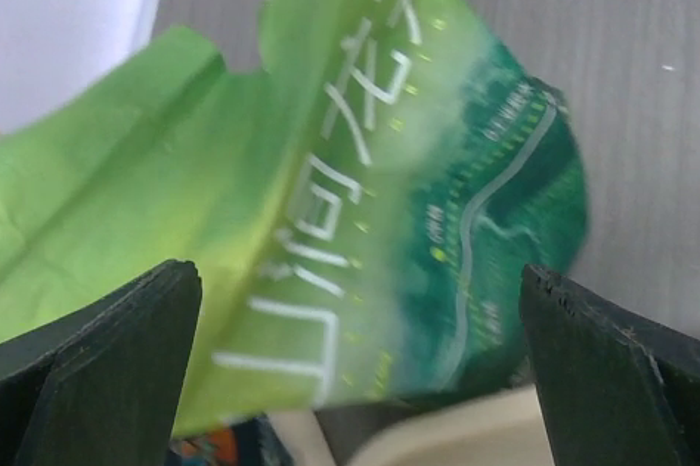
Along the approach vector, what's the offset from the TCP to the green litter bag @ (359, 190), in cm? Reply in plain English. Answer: Projected onto the approach axis, the distance from the fingertips to the green litter bag @ (359, 190) comes to 6.2 centimetres.
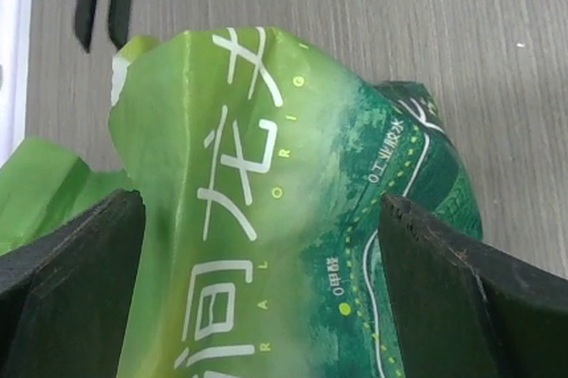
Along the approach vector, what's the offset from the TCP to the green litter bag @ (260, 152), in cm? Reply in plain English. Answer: Projected onto the approach axis, the distance from the fingertips to the green litter bag @ (260, 152) comes to 3.5 centimetres.
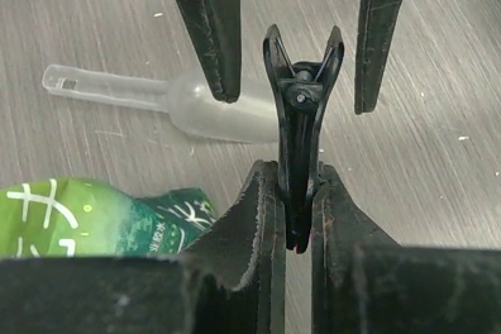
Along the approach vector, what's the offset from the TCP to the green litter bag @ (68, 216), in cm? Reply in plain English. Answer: Projected onto the approach axis, the distance from the fingertips to the green litter bag @ (68, 216) comes to 4.4 centimetres.
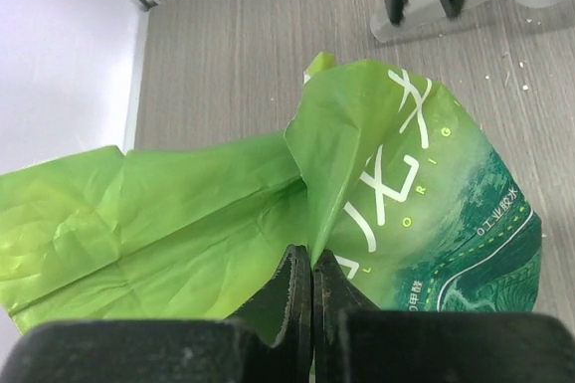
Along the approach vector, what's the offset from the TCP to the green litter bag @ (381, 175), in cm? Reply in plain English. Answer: Projected onto the approach axis, the distance from the fingertips to the green litter bag @ (381, 175) comes to 2.7 centimetres.
